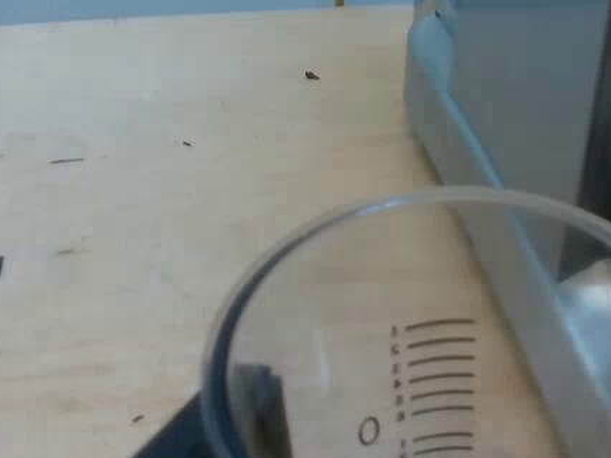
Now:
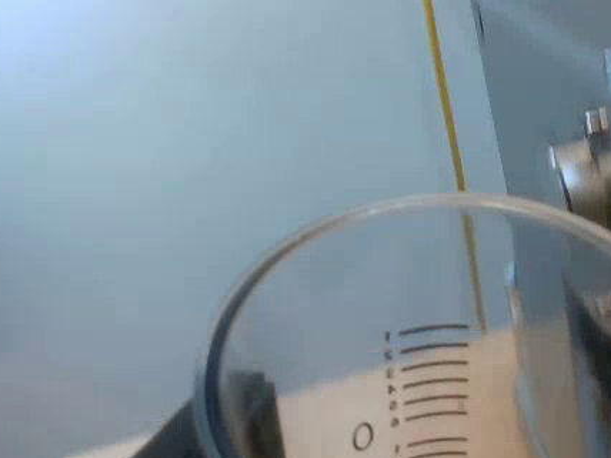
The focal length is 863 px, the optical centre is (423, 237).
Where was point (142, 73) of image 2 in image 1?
out of view
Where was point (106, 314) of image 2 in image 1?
out of view
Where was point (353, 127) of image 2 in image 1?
out of view
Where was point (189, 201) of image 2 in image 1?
out of view
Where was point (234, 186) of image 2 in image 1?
out of view
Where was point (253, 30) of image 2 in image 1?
out of view
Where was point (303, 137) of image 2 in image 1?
out of view
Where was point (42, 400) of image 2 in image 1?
out of view
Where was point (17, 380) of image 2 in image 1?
out of view
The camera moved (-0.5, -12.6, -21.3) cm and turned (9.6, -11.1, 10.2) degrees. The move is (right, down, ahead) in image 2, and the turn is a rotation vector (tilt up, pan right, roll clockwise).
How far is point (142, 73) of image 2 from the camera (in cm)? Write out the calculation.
Match in image 1: out of view, so can't triangulate
Depth by eye ≈ 106.3 cm
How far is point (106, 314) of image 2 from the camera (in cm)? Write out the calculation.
Match in image 1: out of view, so can't triangulate
Depth by eye ≈ 112.8 cm
